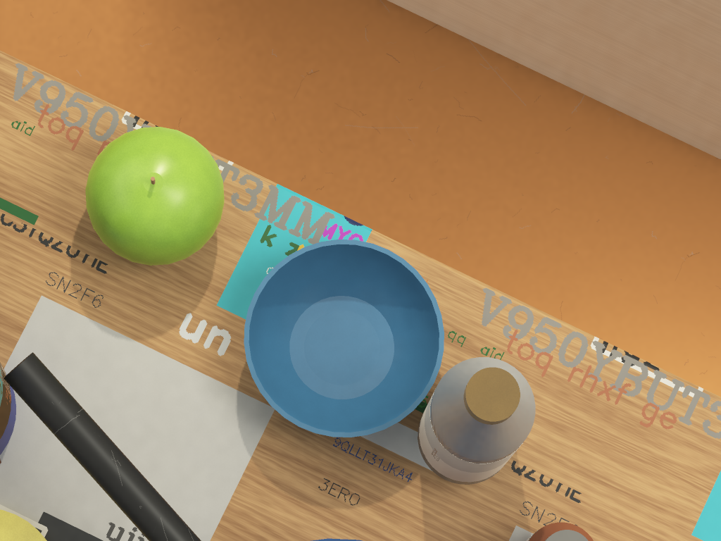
### distance camera pixel (x=437, y=342)
(A) 5.5 ft
(B) 8.8 ft
(A)

### How much farther into the scene does pixel (x=413, y=246) lie than pixel (x=117, y=153)?
(A) 3.7 ft
(B) 2.5 ft
(B)

### hey which is further back, the bowl at pixel (x=343, y=338) or pixel (x=101, y=48)
(A) pixel (x=101, y=48)
(B) the bowl at pixel (x=343, y=338)
(A)

### Can you tell how far the bottle at pixel (x=476, y=420) is from the camera?
(A) 8.8 ft
(B) 5.1 ft
(B)

